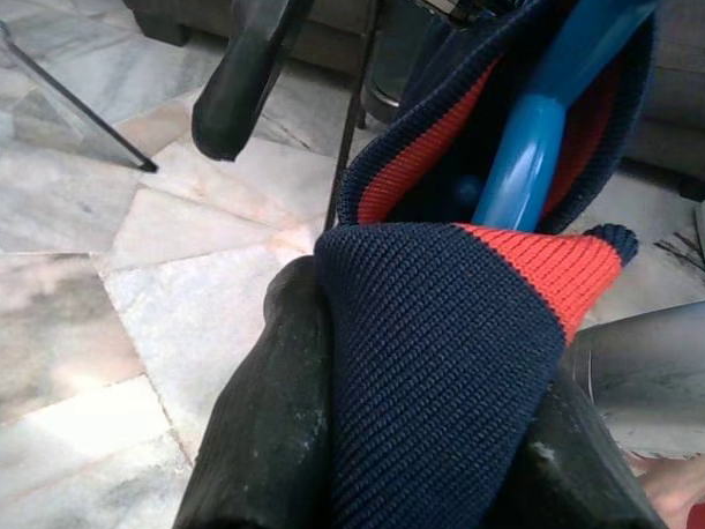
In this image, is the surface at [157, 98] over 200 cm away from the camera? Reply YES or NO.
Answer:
NO
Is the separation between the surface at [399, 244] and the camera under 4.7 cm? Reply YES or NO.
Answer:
NO
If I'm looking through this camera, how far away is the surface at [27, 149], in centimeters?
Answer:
101.4
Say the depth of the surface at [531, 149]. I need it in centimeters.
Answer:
7.9
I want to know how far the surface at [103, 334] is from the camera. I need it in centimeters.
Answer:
82.2
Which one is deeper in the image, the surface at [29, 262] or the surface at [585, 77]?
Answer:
surface at [29, 262]
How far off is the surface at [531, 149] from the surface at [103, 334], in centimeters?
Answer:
89.4
